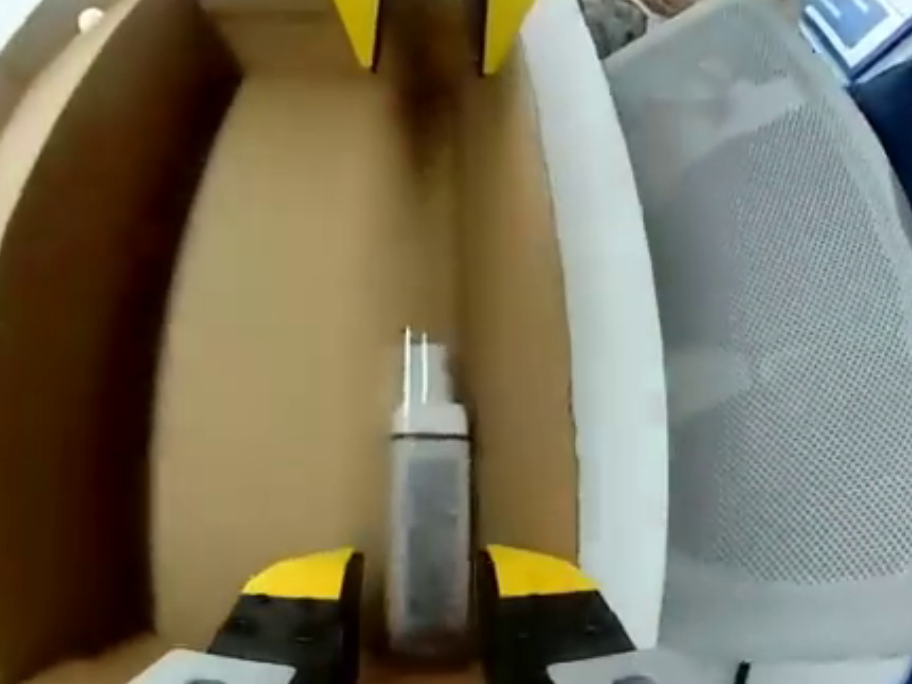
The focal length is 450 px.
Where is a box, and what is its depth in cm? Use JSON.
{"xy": [206, 229], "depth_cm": 17.7}
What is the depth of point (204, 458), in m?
0.153
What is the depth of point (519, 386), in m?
0.130
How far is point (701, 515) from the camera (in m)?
0.203
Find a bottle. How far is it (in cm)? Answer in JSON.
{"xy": [432, 462], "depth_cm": 14.7}
